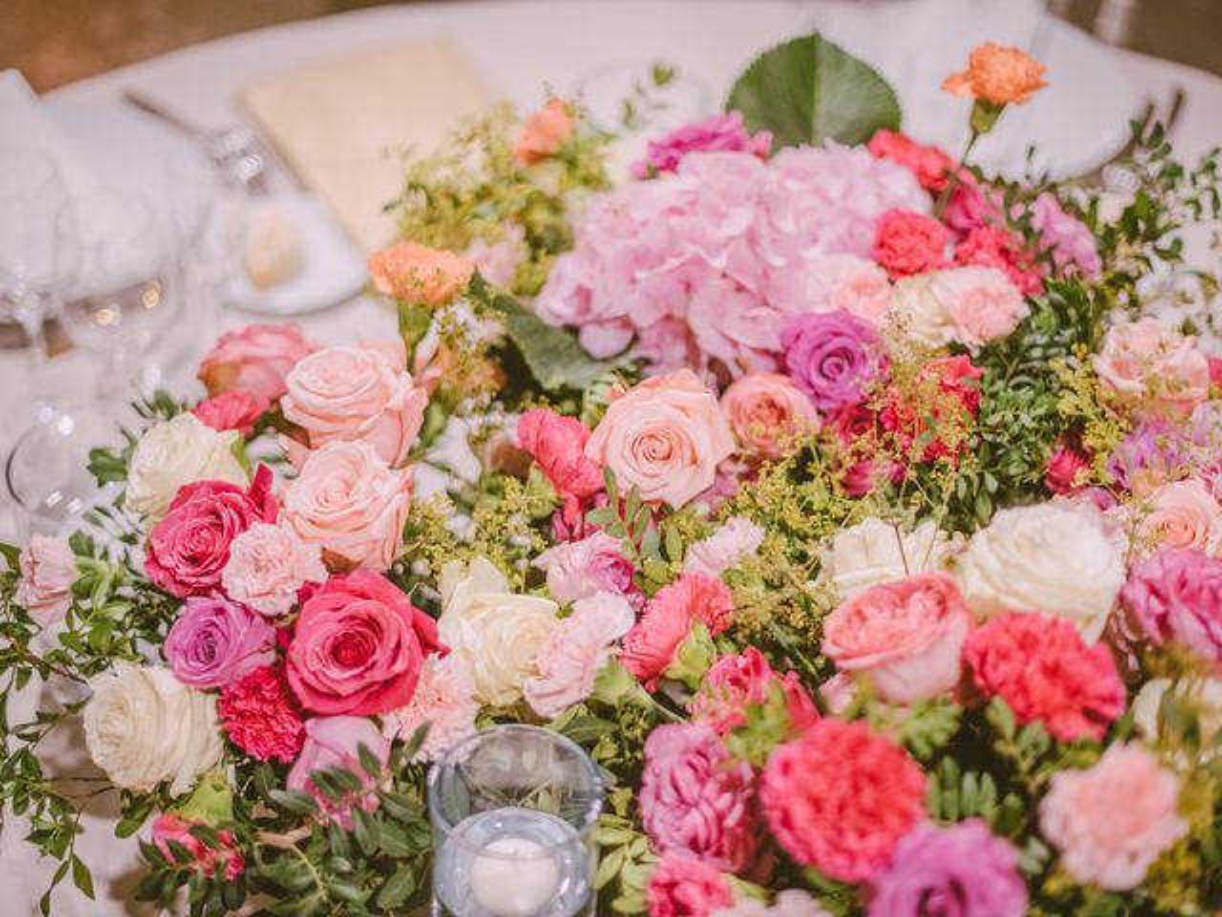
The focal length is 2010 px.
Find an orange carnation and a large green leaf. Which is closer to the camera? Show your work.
Orange carnation: at (997, 75), depth ≈ 102.0 cm
Large green leaf: at (814, 94), depth ≈ 115.9 cm
Depths: 102.0 < 115.9
Closer to the camera: orange carnation
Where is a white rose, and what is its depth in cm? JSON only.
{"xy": [1045, 566], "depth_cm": 83.4}
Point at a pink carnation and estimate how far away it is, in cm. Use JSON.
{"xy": [841, 799], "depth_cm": 78.0}
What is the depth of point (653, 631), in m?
0.888
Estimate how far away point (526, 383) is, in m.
1.078
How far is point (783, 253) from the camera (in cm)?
103.6
